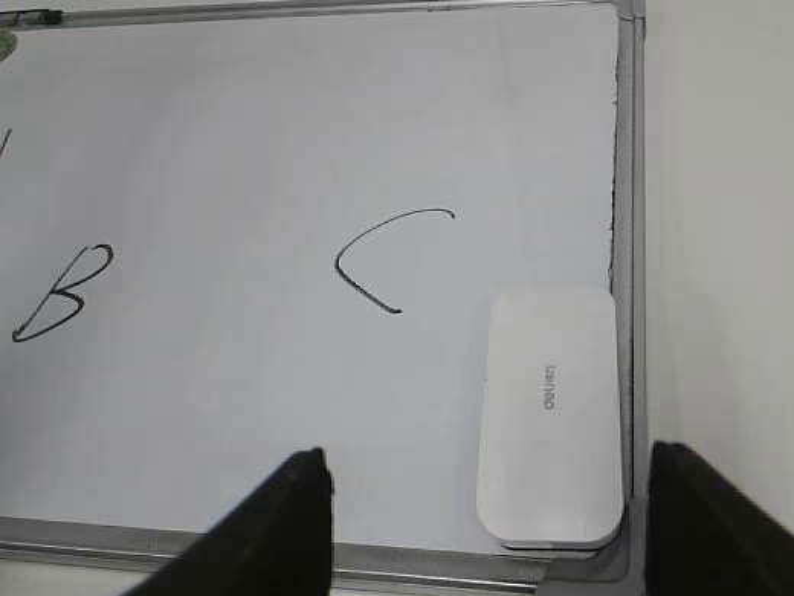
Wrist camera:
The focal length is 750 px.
### Is the breadth of the eraser smaller than 5 centimeters? True or false?
False.

### I want to know how far the eraser is from the camera.
Roughly 33 centimeters.

